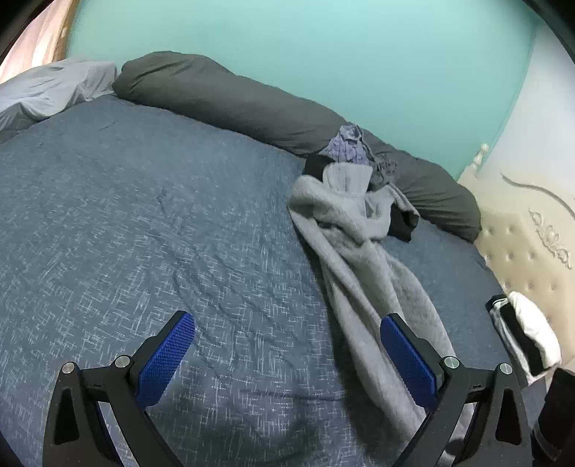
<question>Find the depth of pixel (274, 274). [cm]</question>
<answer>About 31.6 cm</answer>
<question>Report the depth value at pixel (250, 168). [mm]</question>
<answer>About 535 mm</answer>
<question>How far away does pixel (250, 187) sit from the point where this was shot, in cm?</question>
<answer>About 46.8 cm</answer>
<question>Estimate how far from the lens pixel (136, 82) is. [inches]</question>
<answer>About 21.1 in</answer>
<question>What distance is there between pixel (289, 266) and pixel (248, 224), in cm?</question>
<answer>About 9.8 cm</answer>
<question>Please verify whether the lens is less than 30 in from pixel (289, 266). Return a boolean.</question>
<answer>True</answer>
